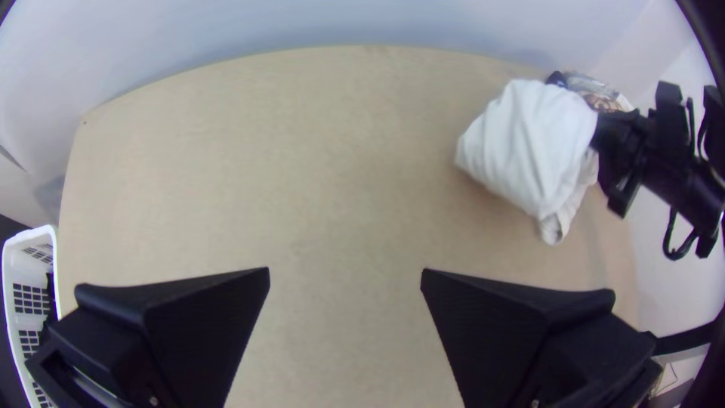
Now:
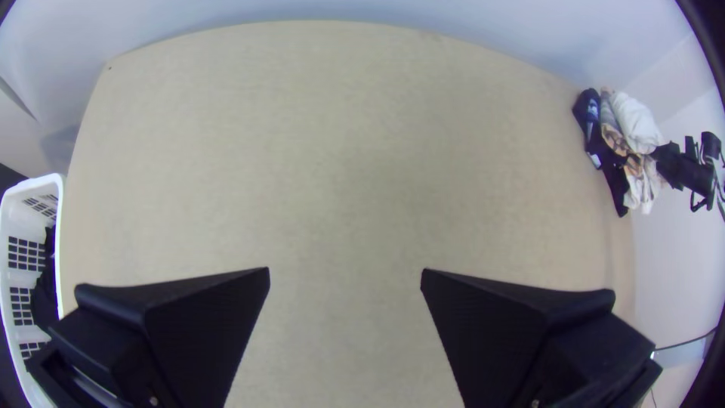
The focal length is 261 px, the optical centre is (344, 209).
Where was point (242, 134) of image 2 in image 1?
[197, 178]
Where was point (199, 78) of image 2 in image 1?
[159, 128]
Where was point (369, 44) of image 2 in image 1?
[311, 69]
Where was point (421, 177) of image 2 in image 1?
[368, 196]
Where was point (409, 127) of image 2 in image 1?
[353, 147]
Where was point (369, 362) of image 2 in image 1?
[334, 380]
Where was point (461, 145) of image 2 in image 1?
[410, 156]
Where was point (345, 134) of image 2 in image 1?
[289, 164]
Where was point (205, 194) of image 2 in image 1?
[170, 236]
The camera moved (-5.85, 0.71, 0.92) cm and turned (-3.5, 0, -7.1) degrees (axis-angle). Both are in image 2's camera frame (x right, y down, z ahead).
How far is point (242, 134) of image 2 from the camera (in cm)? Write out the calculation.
Match in image 1: (197, 178)
Lens distortion: too large to triangulate
Depth by eye ≈ 27.3 cm
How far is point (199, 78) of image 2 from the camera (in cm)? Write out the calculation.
Match in image 1: (159, 128)
Lens distortion: too large to triangulate
Depth by eye ≈ 28.3 cm
